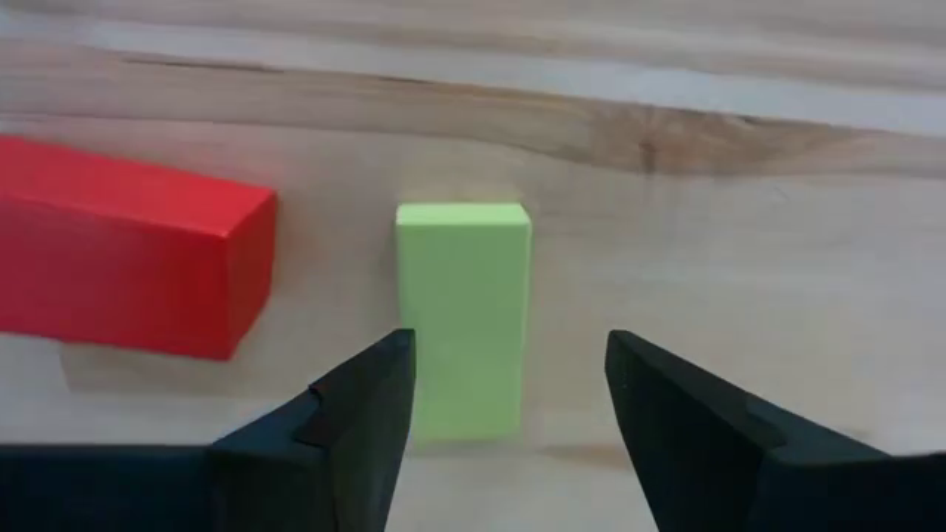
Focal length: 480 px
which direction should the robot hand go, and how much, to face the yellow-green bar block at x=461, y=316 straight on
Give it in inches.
0.5 inches to the left and 0.3 inches up

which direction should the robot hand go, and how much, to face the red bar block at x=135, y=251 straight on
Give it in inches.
2.8 inches to the left and 1.2 inches up

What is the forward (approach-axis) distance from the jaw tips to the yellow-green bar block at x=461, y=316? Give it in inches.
0.2 inches

